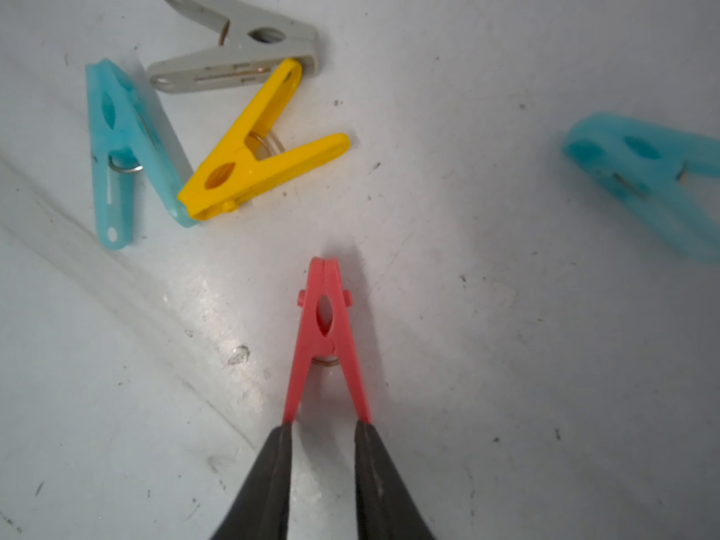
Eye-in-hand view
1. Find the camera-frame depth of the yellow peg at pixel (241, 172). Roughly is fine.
The yellow peg at pixel (241, 172) sits 9 centimeters from the camera.
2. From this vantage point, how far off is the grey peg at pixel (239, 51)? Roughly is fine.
Along the camera's viewing axis, the grey peg at pixel (239, 51) is 9 centimeters out.
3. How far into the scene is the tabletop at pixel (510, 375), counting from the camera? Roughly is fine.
The picture puts the tabletop at pixel (510, 375) at a depth of 11 centimeters.
